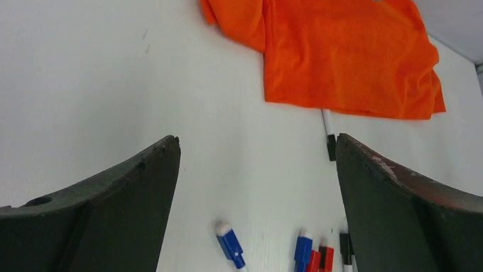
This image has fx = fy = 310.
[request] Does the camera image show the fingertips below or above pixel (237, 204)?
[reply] above
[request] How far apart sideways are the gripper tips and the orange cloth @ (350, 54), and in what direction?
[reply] 13.1 cm right
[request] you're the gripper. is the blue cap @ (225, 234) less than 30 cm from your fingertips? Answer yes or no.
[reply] yes
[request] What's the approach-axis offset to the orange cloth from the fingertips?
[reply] 24.8 cm
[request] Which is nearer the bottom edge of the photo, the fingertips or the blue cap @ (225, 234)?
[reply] the blue cap @ (225, 234)
